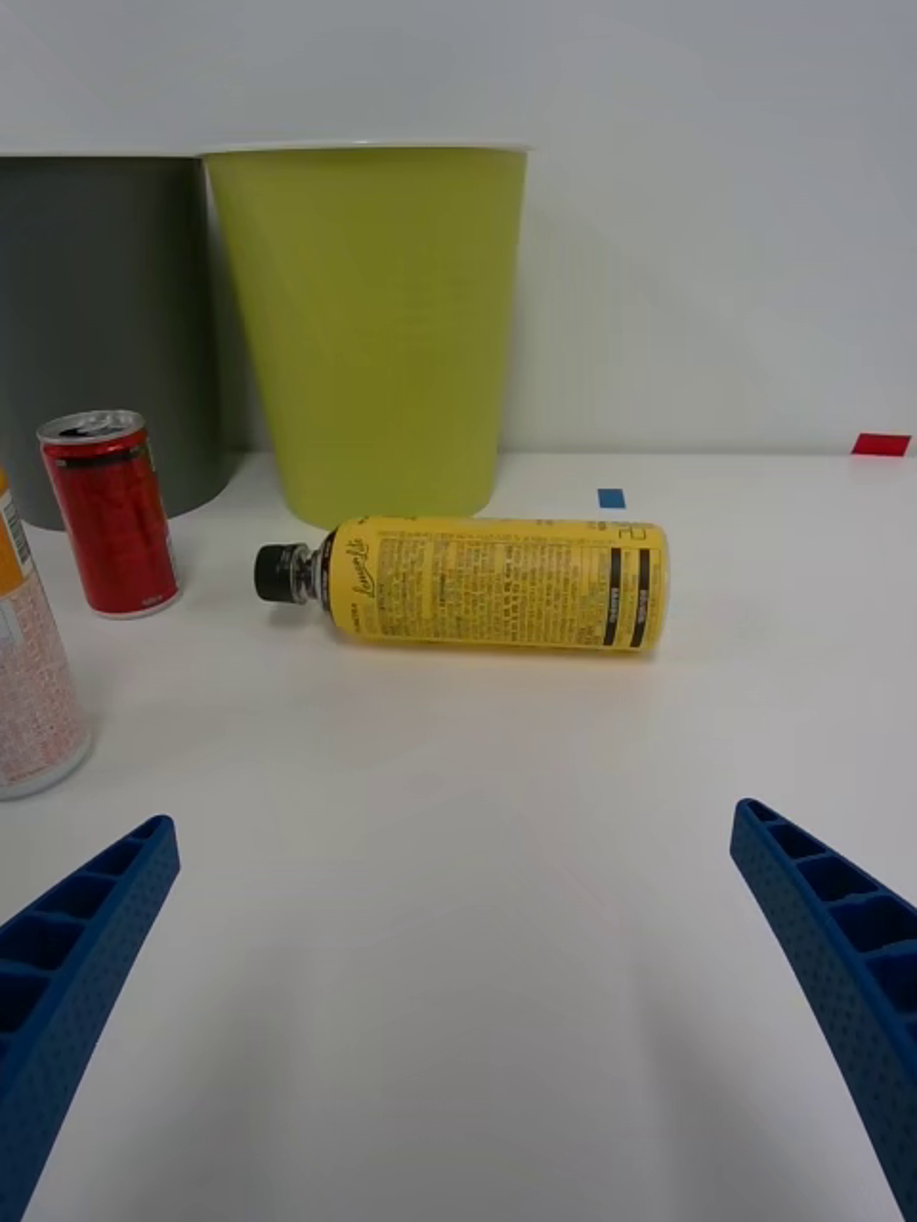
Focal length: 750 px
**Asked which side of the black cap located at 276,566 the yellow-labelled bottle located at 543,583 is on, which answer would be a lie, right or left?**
Left.

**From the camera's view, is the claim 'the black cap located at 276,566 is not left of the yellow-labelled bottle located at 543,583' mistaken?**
Yes.

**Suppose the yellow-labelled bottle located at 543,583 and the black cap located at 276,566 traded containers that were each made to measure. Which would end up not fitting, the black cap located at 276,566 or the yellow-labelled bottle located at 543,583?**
The yellow-labelled bottle.

